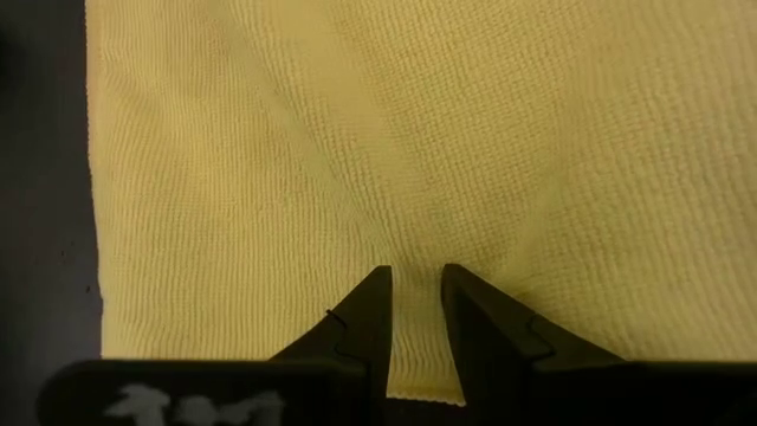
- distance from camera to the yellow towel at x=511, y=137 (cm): 10.9
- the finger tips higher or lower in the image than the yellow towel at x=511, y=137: lower
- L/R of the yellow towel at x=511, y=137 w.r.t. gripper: right
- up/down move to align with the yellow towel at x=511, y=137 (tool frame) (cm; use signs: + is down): -3.8
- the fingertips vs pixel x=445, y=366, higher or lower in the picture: higher
